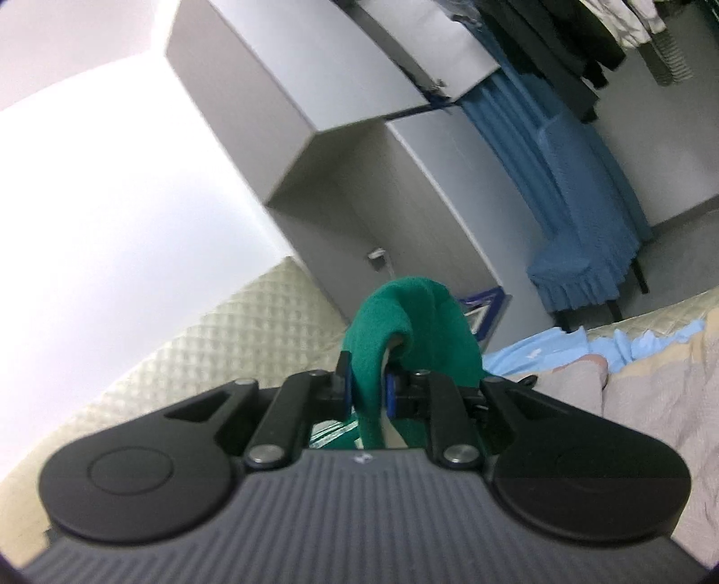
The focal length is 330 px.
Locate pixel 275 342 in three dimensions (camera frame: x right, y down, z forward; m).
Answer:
(-0.301, 0.215, 1.102)

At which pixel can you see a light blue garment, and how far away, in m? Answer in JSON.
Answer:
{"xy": [539, 349], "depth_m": 0.592}

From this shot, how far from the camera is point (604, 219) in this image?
1.03m

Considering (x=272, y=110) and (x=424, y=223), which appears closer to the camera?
(x=272, y=110)

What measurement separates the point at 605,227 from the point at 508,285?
486 mm

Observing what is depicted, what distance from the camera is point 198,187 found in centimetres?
121.2

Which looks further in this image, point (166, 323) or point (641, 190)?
point (641, 190)

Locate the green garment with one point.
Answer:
(404, 314)

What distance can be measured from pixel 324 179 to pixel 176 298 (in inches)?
33.76

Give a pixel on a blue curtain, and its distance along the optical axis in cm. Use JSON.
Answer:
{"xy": [561, 179], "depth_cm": 97.3}

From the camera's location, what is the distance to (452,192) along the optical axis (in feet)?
4.12

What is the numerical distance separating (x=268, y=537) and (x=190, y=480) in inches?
0.69

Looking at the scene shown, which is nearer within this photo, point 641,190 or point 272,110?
point 272,110

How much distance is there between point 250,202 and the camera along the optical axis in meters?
1.33

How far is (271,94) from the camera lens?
964 mm

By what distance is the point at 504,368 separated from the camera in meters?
0.60

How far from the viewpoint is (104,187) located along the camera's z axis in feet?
3.16

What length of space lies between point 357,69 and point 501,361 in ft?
4.01

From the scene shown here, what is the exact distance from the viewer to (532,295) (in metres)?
1.38

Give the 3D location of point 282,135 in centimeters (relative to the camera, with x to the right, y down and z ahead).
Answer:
(-27.4, -49.7, 103.9)
